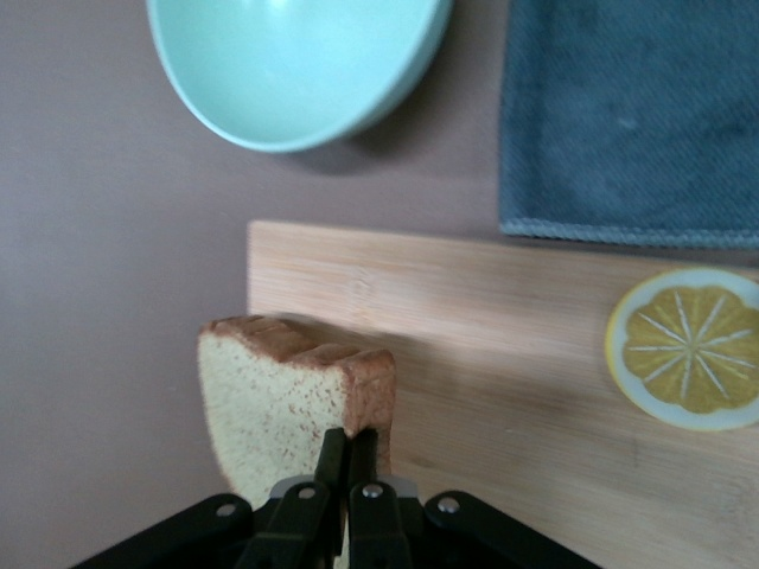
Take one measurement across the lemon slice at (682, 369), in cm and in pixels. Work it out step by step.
Real size ≈ 5.8 cm
Edge pixels: (682, 270), (682, 427)
Size in the image = 427 − 270 = 157 px
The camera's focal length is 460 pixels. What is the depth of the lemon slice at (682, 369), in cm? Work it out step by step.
Depth = focal length × real size ÷ size in the image = 460 × 5.8 ÷ 157 = 17.0 cm
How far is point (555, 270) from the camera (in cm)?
17.9
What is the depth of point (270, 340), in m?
0.187
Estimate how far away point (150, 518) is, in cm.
34.0
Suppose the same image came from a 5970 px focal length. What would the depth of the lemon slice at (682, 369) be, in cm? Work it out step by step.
Depth = focal length × real size ÷ size in the image = 5970 × 5.8 ÷ 157 = 220.5 cm
